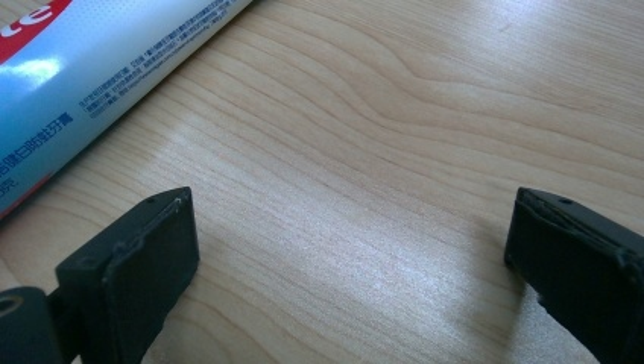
The vector from pixel (283, 220) to the toothpaste tube @ (97, 69) has a length of 7 centimeters.
In this image, the depth of pixel (511, 156) is roughly 11 centimeters.
From the lens, the toothpaste tube @ (97, 69) is about 10 centimeters away.
Pixel (334, 291) has a depth from the camera of 9 centimeters.
From where the picture was taken, pixel (546, 144) is about 12 centimeters away.
Pixel (468, 229) is at a depth of 10 centimeters.
Looking through the camera, pixel (283, 220) is about 10 centimeters away.
The range from the camera to pixel (640, 147) is 12 centimeters.
